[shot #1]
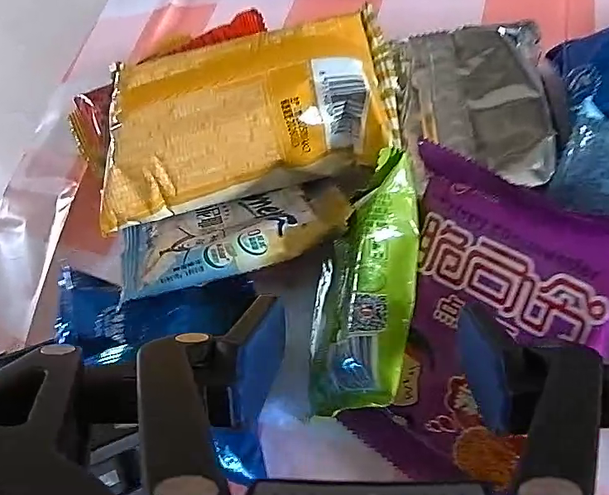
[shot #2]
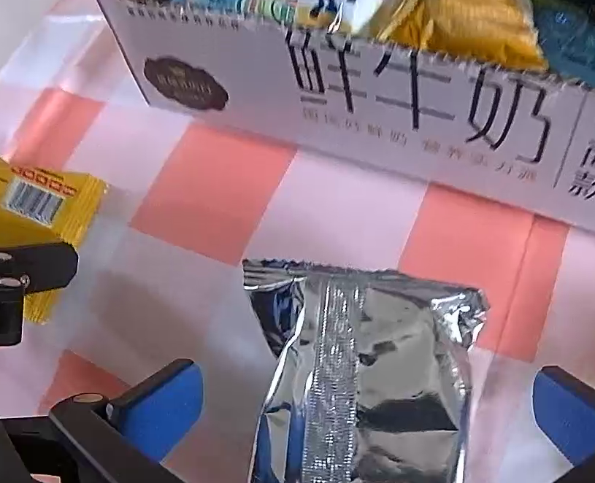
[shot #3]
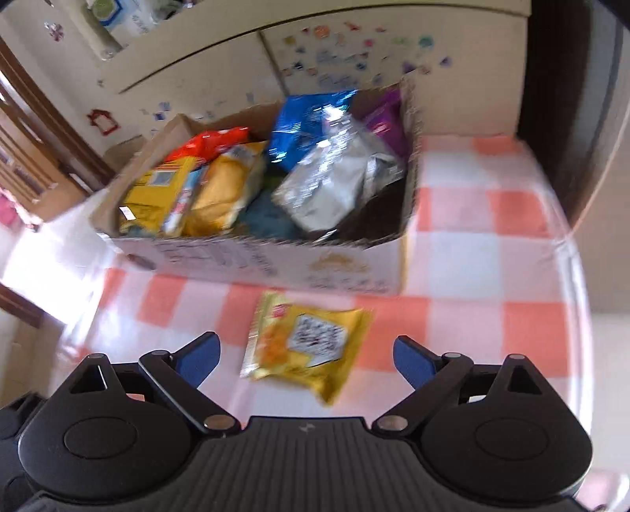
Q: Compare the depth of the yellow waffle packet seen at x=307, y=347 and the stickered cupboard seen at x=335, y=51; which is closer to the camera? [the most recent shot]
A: The yellow waffle packet.
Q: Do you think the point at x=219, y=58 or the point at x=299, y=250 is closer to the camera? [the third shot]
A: The point at x=299, y=250.
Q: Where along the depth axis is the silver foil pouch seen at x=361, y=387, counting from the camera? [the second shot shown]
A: Around 5 in.
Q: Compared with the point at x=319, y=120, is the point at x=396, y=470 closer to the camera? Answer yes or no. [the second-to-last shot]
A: Yes.
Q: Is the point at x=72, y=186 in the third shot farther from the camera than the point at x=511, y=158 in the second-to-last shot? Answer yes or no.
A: Yes.
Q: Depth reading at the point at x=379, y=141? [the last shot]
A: Around 7 in.
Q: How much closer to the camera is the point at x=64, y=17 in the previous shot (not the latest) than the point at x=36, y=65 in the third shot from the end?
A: 26 in.
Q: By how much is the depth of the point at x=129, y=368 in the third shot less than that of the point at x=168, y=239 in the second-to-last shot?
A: 5 in.
